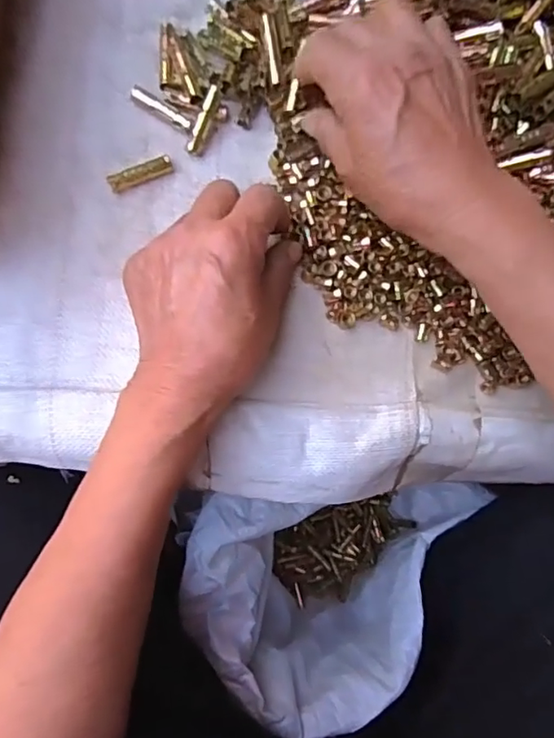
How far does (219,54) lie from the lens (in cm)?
37.4

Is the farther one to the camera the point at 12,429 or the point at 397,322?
the point at 397,322

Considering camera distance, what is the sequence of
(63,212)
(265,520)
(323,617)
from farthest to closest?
(323,617)
(265,520)
(63,212)

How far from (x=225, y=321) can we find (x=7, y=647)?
18.5 centimetres

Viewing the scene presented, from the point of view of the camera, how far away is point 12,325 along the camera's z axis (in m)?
0.32

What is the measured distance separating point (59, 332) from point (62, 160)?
4.20 inches

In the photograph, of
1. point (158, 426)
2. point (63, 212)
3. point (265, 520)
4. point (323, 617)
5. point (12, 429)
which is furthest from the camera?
point (323, 617)

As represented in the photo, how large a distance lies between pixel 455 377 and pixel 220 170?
19.8 centimetres

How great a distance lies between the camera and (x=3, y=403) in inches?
12.33

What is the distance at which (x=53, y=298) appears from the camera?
332 millimetres

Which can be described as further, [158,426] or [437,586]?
[437,586]

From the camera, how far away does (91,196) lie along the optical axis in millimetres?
353

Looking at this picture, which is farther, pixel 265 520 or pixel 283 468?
pixel 265 520

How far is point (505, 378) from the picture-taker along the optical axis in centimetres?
35.3

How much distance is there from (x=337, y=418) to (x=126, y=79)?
249mm

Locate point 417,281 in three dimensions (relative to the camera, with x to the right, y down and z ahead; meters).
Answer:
(0.088, -0.052, 0.350)

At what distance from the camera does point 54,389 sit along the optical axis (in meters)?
0.32

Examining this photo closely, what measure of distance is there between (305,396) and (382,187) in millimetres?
120

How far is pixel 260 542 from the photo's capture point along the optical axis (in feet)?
1.68

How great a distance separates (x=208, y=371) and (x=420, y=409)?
13.9 centimetres

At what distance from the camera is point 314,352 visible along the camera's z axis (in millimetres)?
338

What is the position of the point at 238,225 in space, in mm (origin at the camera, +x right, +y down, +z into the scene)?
(-19, -70, 290)

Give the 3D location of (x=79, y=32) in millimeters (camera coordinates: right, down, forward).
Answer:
(-120, -203, 378)
